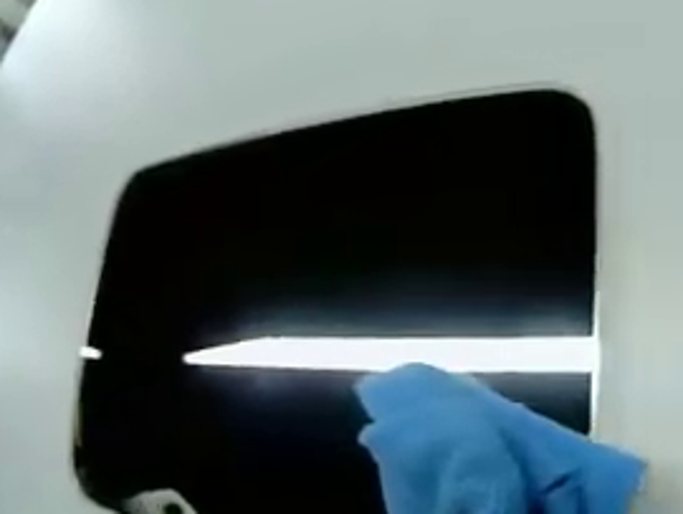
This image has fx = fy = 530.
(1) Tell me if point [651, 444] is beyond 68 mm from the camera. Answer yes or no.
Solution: yes
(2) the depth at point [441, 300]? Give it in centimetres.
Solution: 15.0
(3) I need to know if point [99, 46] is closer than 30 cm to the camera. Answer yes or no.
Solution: no
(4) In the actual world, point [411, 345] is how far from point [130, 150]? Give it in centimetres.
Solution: 21.8
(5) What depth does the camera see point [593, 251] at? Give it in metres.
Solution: 0.131
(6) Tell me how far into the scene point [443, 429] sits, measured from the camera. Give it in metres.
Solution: 0.113
